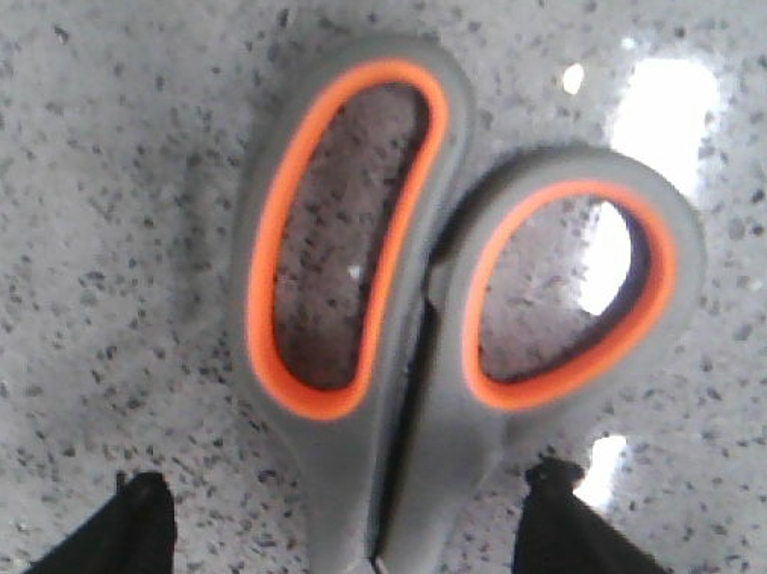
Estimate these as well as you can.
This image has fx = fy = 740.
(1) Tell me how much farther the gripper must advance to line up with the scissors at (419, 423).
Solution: Estimated 0.026 meters.
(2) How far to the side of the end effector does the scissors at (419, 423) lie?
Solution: Around 0.014 meters right.
